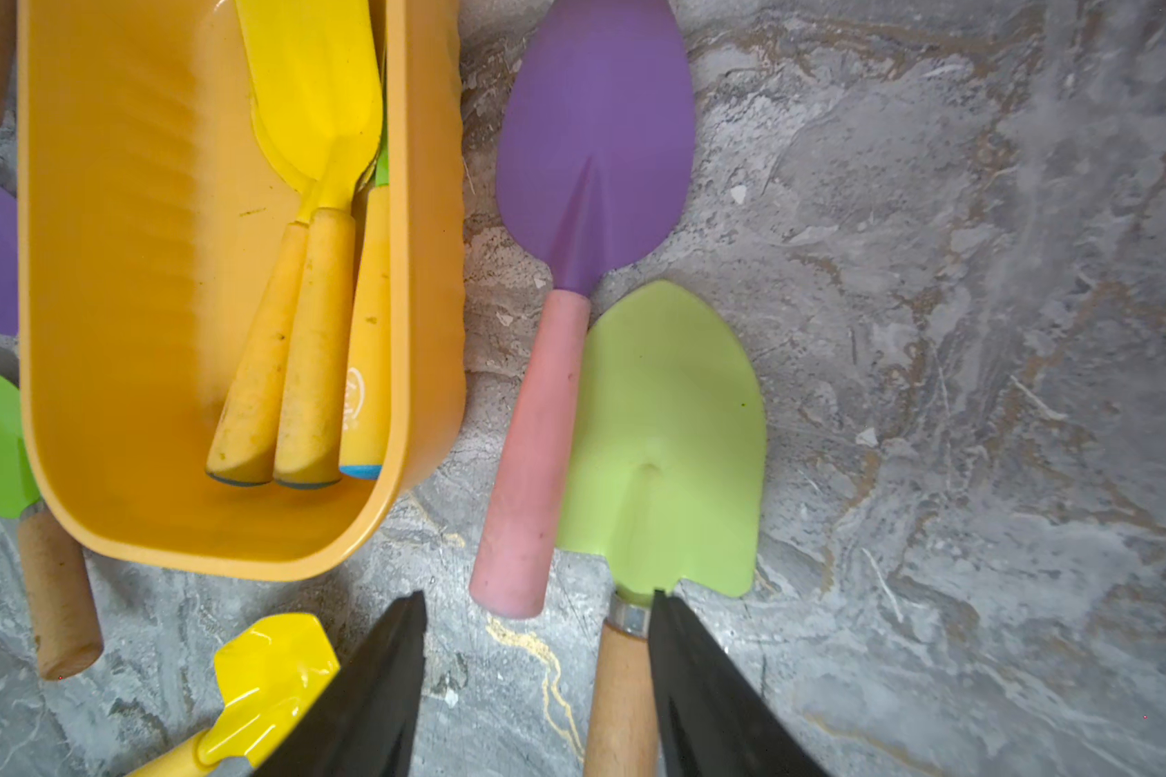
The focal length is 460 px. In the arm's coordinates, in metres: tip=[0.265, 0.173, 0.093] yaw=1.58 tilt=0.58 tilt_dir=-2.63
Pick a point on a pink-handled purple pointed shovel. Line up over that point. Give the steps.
Pink-handled purple pointed shovel: pixel (596, 127)
Spot straight below the gripper: (611, 509)
Offset right in the picture ≈ -0.004 m
Offset up in the picture ≈ 0.132 m
Picture right, in the arm's axes = (cos(yaw), sin(yaw)) = (cos(1.58), sin(1.58)) = (-0.009, 1.000)
Picture up, in the arm's axes = (-sin(yaw), cos(yaw)) = (-1.000, -0.009)
Move = offset right · picture right + offset up · picture up = -0.004 · (-0.009, 1.000) + 0.132 · (-1.000, -0.009) = (-0.132, -0.005) m
Target = tip + move = (0.265, 0.173) + (-0.132, -0.005) = (0.133, 0.168) m
Distance to move = √((-0.132)² + (-0.005)²) = 0.132 m
Lined up before moving (within 0.02 m)? 0.132 ≥ 0.02, so no
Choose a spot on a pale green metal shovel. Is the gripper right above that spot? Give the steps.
Pale green metal shovel: pixel (666, 437)
Spot straight below the gripper: (611, 509)
Offset right in the picture ≈ 0.020 m
Offset up in the picture ≈ 0.026 m
Picture right, in the arm's axes = (cos(yaw), sin(yaw)) = (cos(1.58), sin(1.58)) = (-0.009, 1.000)
Picture up, in the arm's axes = (-sin(yaw), cos(yaw)) = (-1.000, -0.009)
Move = offset right · picture right + offset up · picture up = 0.020 · (-0.009, 1.000) + 0.026 · (-1.000, -0.009) = (-0.026, 0.020) m
Target = tip + move = (0.265, 0.173) + (-0.026, 0.020) = (0.239, 0.193) m
Distance to move = √((-0.026)² + 0.020²) = 0.033 m
Lined up (within 0.02 m)? 0.033 ≥ 0.02, so no
